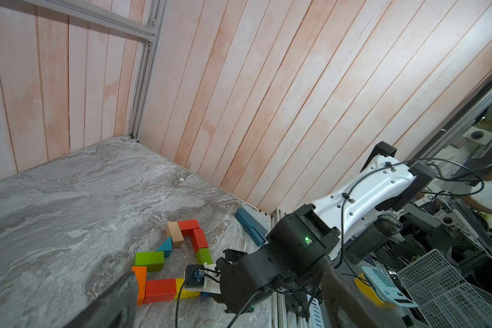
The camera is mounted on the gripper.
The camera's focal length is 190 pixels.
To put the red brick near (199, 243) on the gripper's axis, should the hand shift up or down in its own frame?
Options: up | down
down
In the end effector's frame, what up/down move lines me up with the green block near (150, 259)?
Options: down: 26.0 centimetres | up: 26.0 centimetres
down: 26.0 centimetres
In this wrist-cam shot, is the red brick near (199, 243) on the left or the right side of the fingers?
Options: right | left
left
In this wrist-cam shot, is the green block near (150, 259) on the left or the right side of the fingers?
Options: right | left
left
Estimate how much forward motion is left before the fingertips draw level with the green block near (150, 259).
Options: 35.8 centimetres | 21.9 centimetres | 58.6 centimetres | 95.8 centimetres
21.9 centimetres
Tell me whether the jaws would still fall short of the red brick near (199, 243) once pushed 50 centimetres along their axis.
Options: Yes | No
No
